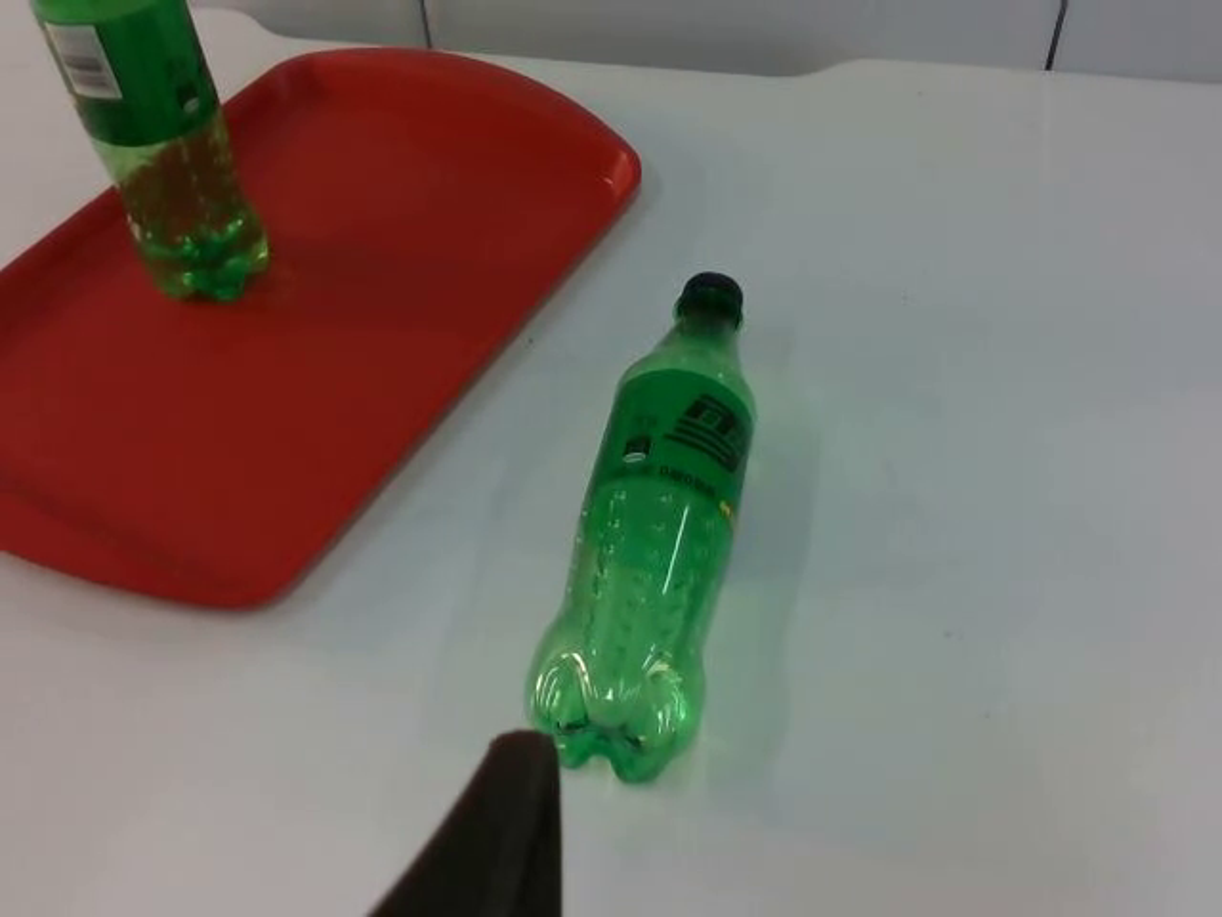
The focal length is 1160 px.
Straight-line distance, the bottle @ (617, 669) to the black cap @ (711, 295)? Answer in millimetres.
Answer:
204
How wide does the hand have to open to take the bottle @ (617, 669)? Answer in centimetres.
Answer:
5.8
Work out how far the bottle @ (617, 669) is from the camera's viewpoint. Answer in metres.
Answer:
0.402
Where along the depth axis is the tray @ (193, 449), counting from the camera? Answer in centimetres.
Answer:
53.3
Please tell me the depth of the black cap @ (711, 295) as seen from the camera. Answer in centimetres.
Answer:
53.1
